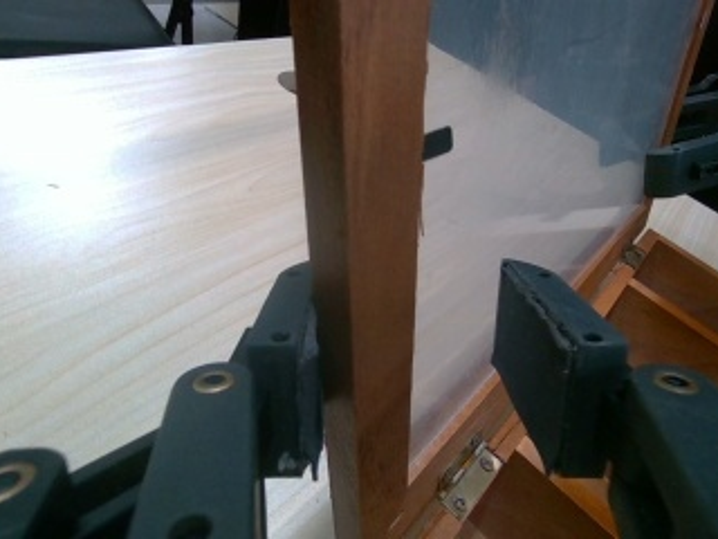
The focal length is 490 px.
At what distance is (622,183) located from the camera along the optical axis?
209mm

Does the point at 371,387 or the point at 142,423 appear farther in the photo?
the point at 142,423

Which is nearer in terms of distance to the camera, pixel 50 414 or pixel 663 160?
pixel 50 414

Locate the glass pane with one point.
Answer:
[519,169]

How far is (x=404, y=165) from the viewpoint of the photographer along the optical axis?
0.06m

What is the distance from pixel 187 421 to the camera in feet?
0.20

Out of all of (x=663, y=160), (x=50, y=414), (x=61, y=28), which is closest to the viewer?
(x=50, y=414)

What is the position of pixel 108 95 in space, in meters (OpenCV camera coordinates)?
(-0.164, -0.114, 0.320)

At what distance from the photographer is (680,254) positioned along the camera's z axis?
0.888 feet

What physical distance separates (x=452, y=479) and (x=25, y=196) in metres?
0.23

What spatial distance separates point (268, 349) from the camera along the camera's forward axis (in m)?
0.07

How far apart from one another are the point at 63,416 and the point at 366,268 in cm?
15.6

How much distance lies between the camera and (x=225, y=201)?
0.28 m

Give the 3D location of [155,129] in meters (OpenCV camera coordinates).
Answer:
(-0.128, -0.088, 0.307)

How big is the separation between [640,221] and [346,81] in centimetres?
24.4

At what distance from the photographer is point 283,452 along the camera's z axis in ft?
0.25

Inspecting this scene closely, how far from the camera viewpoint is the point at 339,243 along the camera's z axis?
0.06 meters

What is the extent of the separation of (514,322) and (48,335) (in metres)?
0.18
